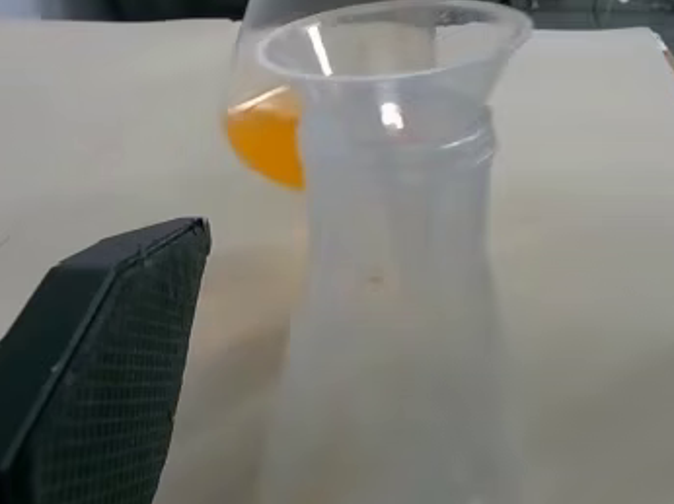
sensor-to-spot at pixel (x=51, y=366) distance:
0.066 meters
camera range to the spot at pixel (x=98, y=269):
0.077 meters
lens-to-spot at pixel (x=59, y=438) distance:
0.065 meters
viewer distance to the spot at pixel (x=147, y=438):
0.082 meters
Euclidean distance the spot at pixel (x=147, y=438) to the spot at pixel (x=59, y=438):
0.018 meters
